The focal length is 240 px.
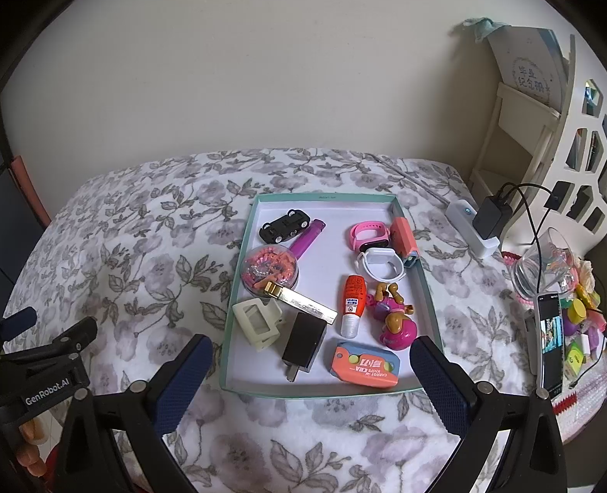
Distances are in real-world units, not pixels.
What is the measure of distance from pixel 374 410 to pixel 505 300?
267 millimetres

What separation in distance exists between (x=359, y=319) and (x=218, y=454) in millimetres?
219

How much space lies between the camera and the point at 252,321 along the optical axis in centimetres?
24.1

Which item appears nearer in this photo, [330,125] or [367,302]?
[367,302]

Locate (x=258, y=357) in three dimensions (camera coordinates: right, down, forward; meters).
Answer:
(-0.050, 0.121, 0.237)

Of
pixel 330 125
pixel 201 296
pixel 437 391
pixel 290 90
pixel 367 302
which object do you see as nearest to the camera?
pixel 437 391

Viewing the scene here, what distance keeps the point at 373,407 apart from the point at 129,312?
0.35 metres

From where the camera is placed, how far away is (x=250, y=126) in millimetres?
538

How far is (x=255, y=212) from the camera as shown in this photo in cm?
36.5

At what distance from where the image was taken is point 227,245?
0.35 m

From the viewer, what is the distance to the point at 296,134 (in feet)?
1.79

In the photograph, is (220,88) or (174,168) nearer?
(220,88)

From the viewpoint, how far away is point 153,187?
0.50m

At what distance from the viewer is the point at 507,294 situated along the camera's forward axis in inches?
10.69

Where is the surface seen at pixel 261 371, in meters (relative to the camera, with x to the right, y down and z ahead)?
(-0.046, 0.133, 0.227)

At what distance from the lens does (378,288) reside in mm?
266

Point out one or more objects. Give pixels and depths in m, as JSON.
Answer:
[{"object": "floral blanket", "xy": [124, 265], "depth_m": 0.337}, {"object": "black charger", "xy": [303, 337], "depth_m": 0.215}, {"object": "black toy car", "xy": [284, 225], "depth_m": 0.339}, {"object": "cream clip", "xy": [259, 321], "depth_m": 0.243}, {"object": "teal-rimmed tray", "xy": [305, 223], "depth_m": 0.340}]

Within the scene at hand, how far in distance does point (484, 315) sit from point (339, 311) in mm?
214
